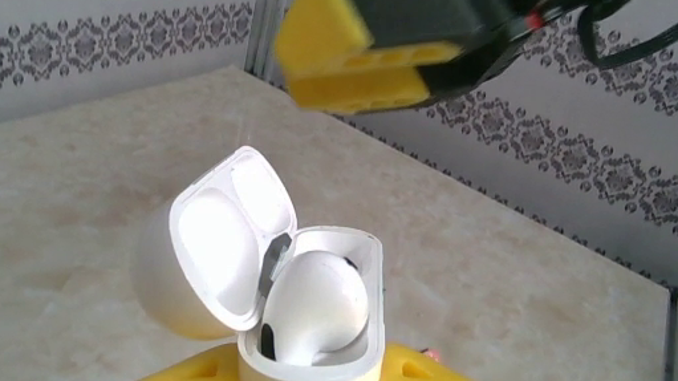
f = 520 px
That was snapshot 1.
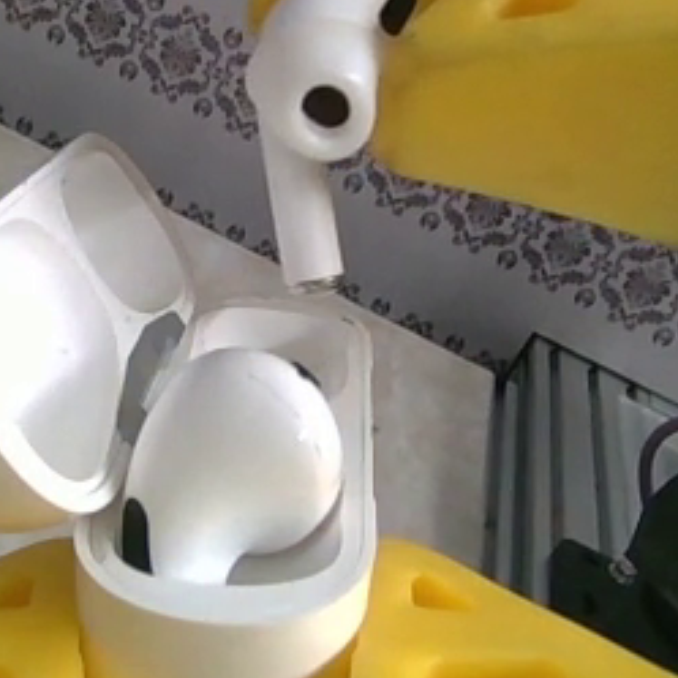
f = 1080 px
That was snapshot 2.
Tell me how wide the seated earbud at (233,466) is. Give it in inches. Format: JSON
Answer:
{"value_in": 0.6}
